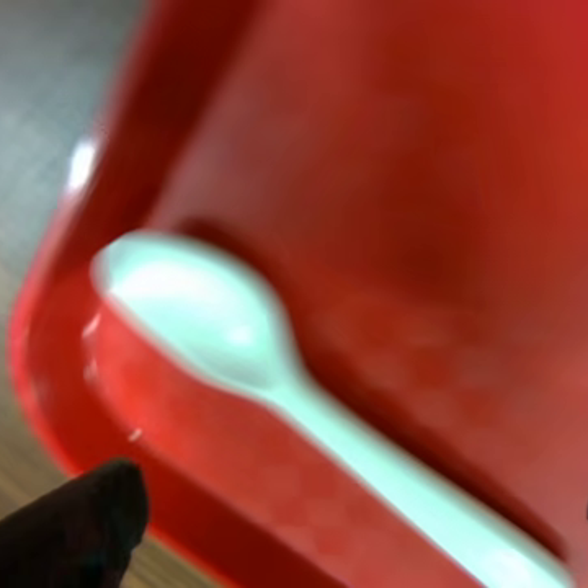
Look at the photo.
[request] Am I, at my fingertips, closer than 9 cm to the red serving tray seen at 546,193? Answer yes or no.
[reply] yes
